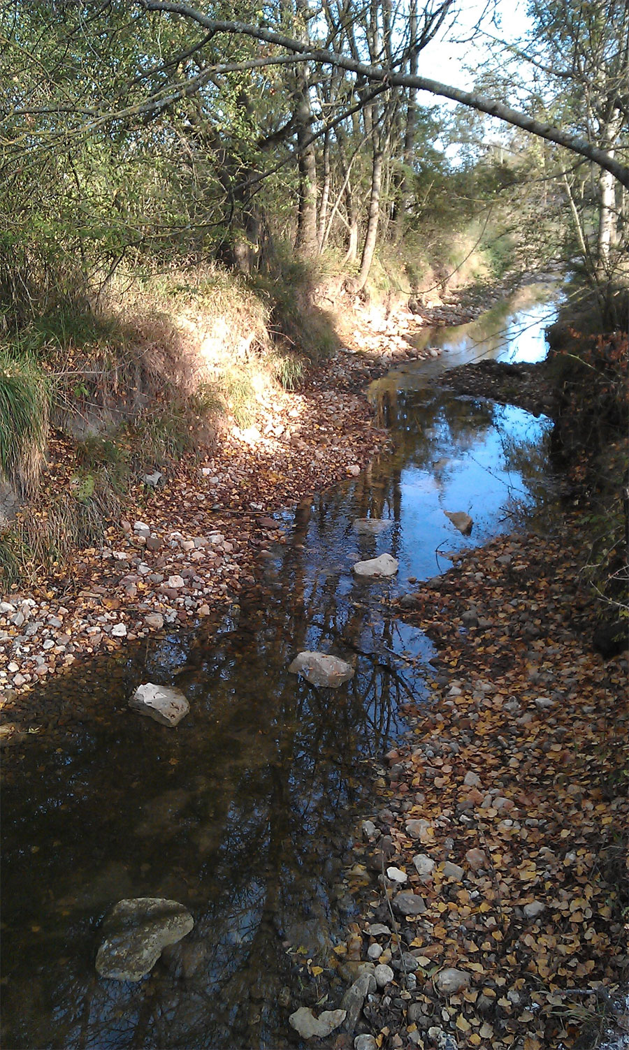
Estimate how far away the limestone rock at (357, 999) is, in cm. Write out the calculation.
Edge pixels: (372, 974), (344, 1026)
Physical size ≈ 27.1 cm
Size in pixels = √((372 − 344)² + (1026 − 974)²) = 59 px
Focal length ≈ 680 px
Distance from the camera = focal length × physical size / size in pixels = 680 × 27.1 / 59 = 312.3 cm
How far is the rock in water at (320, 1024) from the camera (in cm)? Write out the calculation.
Edge pixels: (288, 1019), (342, 1022)
Physical size ≈ 24.1 cm
Size in pixels = √((342 − 288)² + (1022 − 1019)²) = 54 px
Distance from the camera = focal length × physical size / size in pixels = 680 × 24.1 / 54 = 303.5 cm
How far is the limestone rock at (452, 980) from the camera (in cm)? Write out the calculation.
Edge pixels: (434, 981), (470, 981)
Physical size ≈ 16.5 cm
Size in pixels = 470 − 434 = 36 px
Distance from the camera = focal length × physical size / size in pixels = 680 × 16.5 / 36 = 311.7 cm
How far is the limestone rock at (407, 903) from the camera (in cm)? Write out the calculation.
Edge pixels: (392, 903), (424, 903)
Physical size ≈ 17.2 cm
Size in pixels = 424 − 392 = 32 px
Distance from the camera = focal length × physical size / size in pixels = 680 × 17.2 / 32 = 365.5 cm
